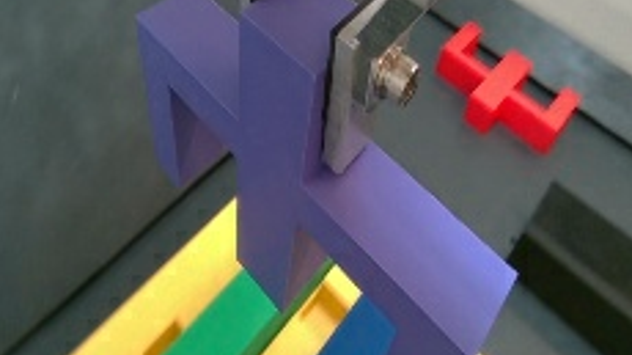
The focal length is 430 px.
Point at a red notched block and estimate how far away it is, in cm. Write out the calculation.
Pixel: (495, 92)
Endpoints: (476, 128), (523, 57)
Size in the image = sqrt((523 - 476)**2 + (128 - 57)**2) = 85 px
Actual size ~ 10.5 cm
Depth = focal length * actual size / size in the image = 430 * 10.5 / 85 = 53.1 cm
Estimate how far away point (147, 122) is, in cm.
43.2
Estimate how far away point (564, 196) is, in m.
0.435
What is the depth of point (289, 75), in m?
0.123
